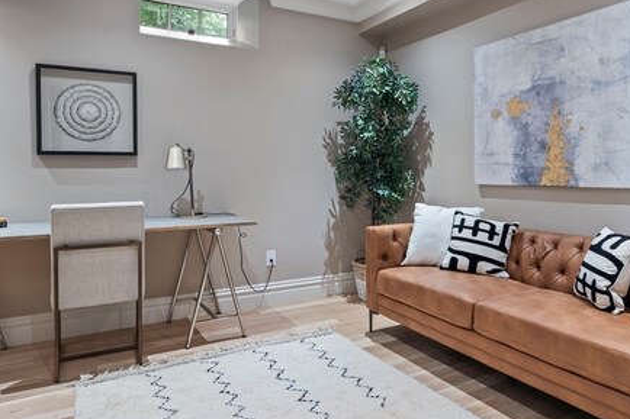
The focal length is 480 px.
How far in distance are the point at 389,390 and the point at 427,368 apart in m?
0.37

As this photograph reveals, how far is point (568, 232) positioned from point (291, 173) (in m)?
2.25

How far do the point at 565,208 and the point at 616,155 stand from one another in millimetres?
463

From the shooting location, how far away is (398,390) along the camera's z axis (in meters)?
2.45

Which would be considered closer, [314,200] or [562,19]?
[562,19]

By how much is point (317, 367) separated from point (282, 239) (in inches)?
61.3

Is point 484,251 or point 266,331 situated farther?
point 266,331

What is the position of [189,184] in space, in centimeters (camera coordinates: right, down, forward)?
(-95, -20, 378)

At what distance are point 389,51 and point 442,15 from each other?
0.76 meters

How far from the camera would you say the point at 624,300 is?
2189mm

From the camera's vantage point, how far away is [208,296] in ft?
12.8

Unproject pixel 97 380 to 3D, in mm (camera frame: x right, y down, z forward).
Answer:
(-1131, 893, 2728)

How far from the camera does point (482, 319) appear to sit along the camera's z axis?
7.74 feet

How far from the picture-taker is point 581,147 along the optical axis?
2639mm

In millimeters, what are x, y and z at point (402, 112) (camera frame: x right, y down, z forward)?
(728, -803, 3872)

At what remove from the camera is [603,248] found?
2.25 meters

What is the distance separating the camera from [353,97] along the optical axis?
391 cm

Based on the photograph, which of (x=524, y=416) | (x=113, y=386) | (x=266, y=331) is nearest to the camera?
(x=524, y=416)

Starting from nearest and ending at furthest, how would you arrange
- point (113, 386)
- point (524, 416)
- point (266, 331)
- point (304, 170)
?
point (524, 416), point (113, 386), point (266, 331), point (304, 170)

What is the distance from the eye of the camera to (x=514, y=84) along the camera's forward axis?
3.03m

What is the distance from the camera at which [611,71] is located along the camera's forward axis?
2440 mm

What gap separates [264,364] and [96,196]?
173cm

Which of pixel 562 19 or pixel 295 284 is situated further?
pixel 295 284
